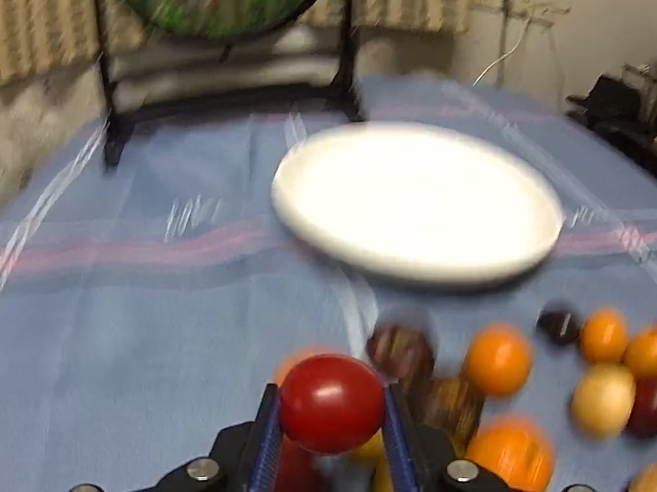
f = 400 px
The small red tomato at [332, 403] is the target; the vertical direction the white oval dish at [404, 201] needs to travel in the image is down.
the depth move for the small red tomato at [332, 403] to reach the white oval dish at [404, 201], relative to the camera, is farther
